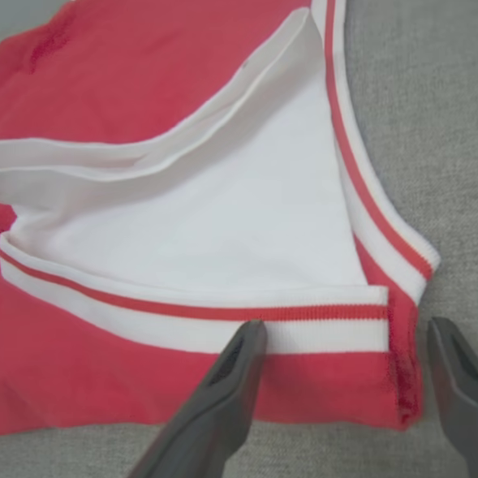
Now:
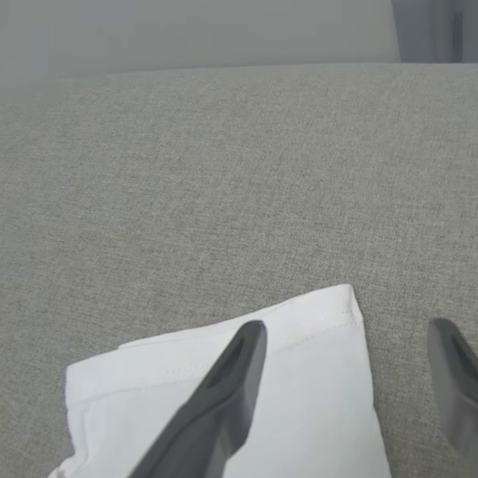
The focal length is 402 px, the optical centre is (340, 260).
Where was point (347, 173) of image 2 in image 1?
out of view
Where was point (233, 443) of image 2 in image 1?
on the gripper
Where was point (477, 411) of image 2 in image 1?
on the gripper
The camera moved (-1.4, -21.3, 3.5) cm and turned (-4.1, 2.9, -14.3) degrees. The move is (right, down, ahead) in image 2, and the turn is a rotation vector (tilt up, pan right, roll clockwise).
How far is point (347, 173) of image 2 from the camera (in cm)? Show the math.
Same point in image 1: out of view, so can't triangulate
Depth ≈ 18.8 cm
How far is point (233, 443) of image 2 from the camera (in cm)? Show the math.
Same point in image 1: it moves with the camera, so can't triangulate
Depth ≈ 8.0 cm
